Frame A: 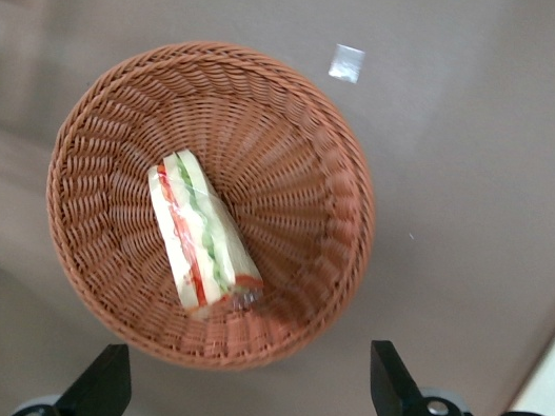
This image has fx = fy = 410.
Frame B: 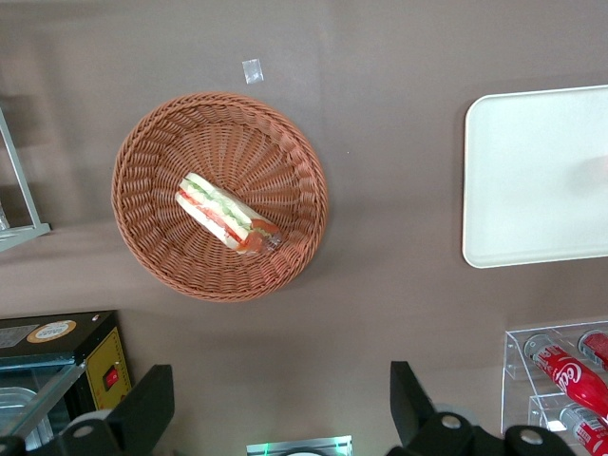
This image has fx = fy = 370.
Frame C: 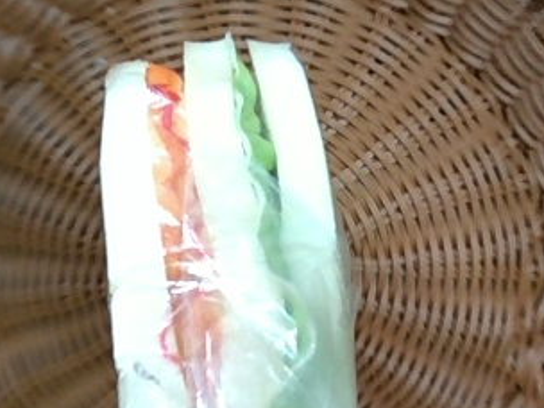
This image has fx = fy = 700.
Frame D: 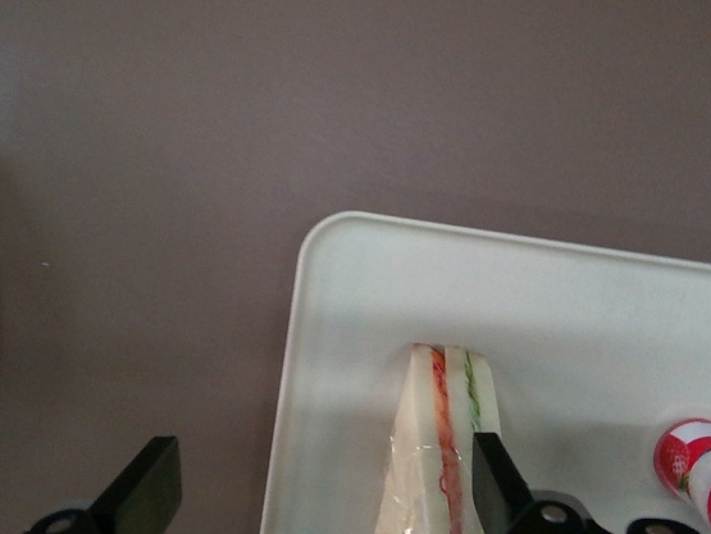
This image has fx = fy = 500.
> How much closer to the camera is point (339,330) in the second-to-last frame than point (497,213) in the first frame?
25cm
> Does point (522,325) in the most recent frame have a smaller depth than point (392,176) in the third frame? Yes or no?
No
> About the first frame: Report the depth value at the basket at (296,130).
38cm
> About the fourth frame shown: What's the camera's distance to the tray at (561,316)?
30cm
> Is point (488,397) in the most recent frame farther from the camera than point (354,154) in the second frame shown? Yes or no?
No
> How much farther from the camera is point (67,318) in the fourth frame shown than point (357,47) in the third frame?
8cm
